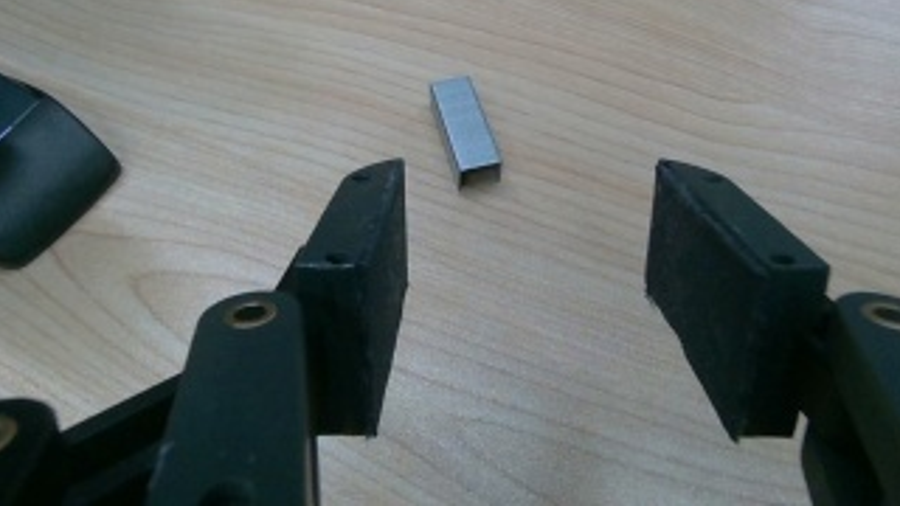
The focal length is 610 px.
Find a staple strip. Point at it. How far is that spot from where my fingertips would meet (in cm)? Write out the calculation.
Where the fingertips would meet: pixel (525, 203), depth ≈ 11.2 cm
Staple strip: pixel (465, 130), depth ≈ 17.6 cm
Forward = object depth - fingertip depth = 17.6 - 11.2 = 6.4 cm
Right of the fingertips ≈ -1.2 cm
Down from the fingertips ≈ -1.7 cm
Straight-line distance = √(forward² + right² + down²) = √(6.4² + (-1.2)² + (-1.7)²) = 6.7 cm
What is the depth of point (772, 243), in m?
0.074
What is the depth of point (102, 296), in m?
0.153
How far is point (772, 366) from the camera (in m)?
0.072
